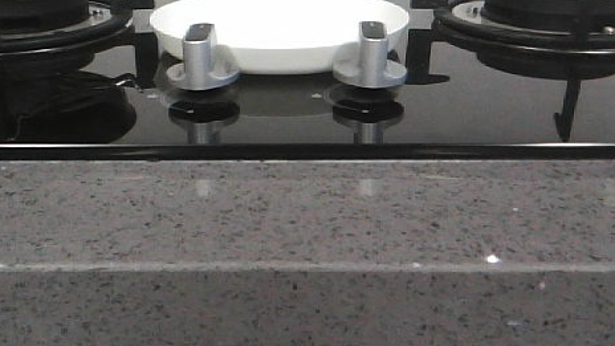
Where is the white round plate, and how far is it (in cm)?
(326, 20), 53.7 cm
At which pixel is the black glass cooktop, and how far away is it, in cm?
(245, 70), 39.7 cm
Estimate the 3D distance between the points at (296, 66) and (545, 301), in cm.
20.7
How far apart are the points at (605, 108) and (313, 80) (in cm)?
59.7
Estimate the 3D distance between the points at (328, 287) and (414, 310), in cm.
3.4
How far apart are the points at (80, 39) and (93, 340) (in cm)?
28.4
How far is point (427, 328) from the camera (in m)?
0.24
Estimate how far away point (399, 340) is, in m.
0.24
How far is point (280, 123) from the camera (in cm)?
86.1
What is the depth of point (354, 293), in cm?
23.6
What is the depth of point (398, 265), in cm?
23.2
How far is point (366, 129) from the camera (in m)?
0.36
